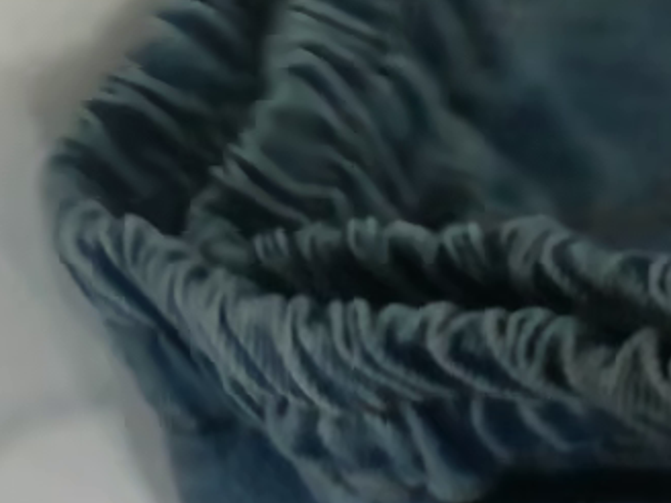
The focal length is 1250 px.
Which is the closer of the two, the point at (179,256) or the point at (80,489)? The point at (179,256)
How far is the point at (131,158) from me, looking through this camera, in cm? 17.2 cm
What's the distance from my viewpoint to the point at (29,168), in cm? 18.4 cm
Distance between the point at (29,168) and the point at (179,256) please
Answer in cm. 3.3 cm
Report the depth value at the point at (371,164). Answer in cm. 17.7 cm
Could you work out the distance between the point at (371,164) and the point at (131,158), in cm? 3.3 cm
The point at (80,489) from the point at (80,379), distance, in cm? 1.8 cm
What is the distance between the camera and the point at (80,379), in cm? 19.3 cm
